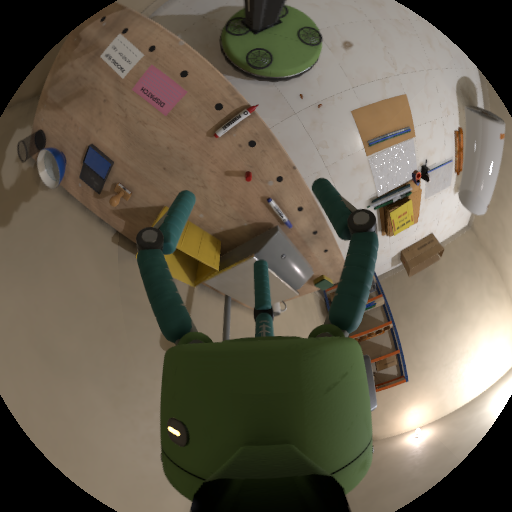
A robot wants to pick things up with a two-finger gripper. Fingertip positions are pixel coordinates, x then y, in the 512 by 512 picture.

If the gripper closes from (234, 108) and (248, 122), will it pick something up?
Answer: Yes

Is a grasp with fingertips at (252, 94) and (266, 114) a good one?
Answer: No

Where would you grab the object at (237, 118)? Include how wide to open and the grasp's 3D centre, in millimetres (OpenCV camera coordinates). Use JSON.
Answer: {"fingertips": [[229, 114], [240, 126]], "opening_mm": 38, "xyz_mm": [-45, -297, 302]}

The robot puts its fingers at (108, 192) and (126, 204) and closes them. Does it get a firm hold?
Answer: Yes

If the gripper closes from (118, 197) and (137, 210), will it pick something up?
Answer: No

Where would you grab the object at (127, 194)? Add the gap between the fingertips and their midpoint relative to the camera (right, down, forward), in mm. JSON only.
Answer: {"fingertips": [[110, 193], [124, 202]], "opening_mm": 54, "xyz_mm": [-398, -167, 374]}

